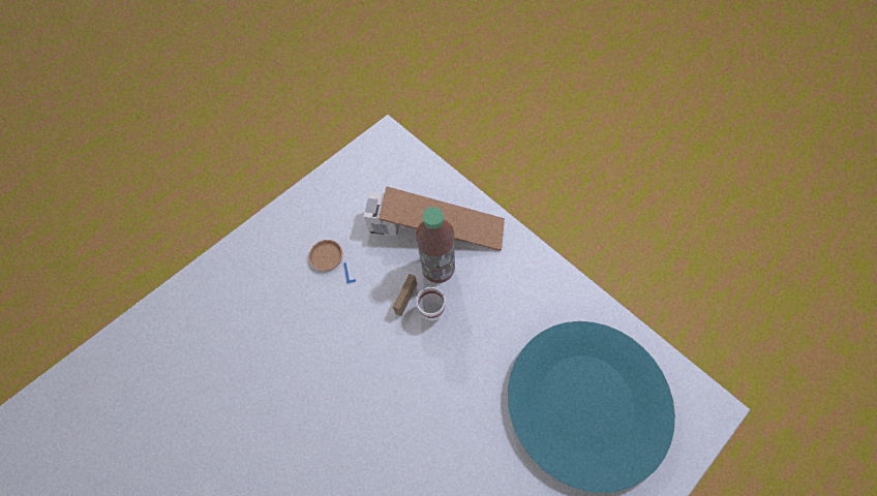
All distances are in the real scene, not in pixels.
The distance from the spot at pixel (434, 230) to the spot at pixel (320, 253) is 28.2 centimetres.
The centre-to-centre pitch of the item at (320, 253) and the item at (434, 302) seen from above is 22.5 centimetres.
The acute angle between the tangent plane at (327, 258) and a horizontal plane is 0 degrees.
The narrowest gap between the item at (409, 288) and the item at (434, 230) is 1.9 centimetres.
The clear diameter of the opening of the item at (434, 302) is 4.4 centimetres.
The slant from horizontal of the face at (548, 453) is 22 degrees.
